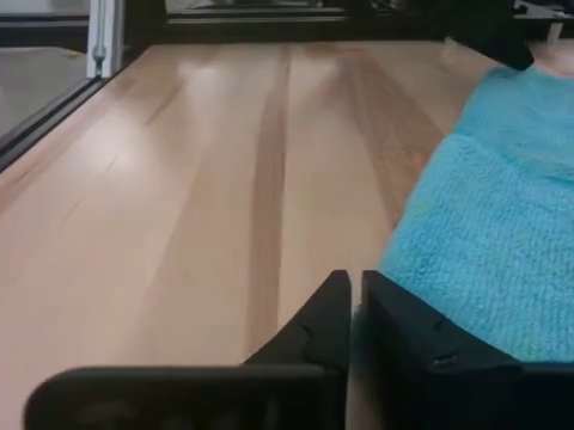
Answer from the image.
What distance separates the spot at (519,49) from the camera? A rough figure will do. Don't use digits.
ten inches
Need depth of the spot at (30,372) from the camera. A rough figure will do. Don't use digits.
four inches
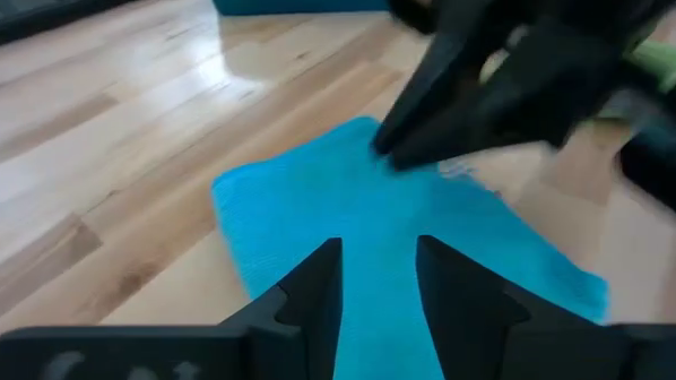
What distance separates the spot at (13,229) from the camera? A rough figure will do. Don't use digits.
nine inches
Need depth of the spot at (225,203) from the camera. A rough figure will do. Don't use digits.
eight inches
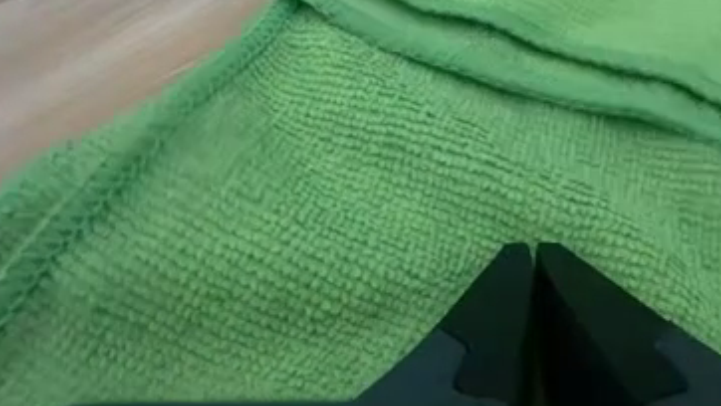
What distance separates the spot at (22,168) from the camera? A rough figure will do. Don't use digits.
five inches
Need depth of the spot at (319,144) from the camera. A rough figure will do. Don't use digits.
five inches
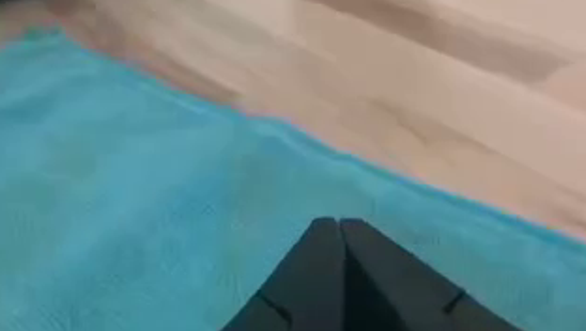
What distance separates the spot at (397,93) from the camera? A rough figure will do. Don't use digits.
ten inches
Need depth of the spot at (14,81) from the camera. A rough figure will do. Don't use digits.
thirteen inches
